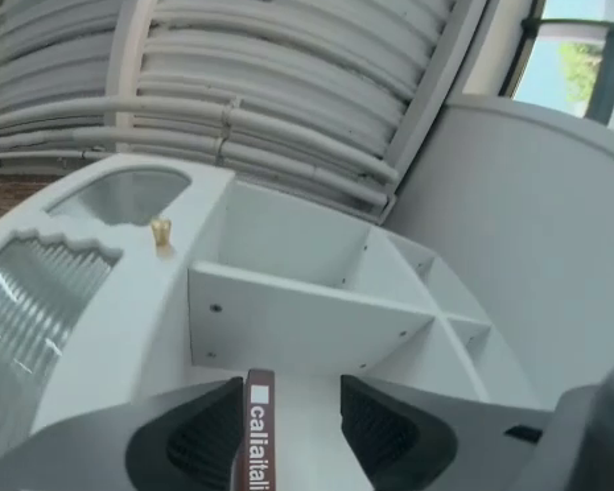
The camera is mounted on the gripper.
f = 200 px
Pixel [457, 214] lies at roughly 0.895 m from the camera.
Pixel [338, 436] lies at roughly 0.274 m from the camera.
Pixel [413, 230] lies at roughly 1.130 m from the camera.
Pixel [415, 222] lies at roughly 1.137 m from the camera.
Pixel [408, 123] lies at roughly 1.213 m from the camera.
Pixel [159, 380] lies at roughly 0.111 m from the camera.
